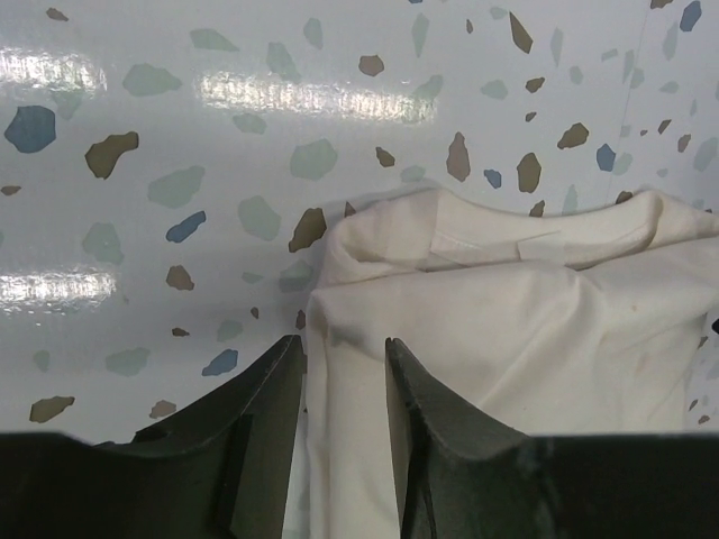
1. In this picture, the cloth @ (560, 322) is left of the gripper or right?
Right.
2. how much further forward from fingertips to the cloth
2.9 cm.
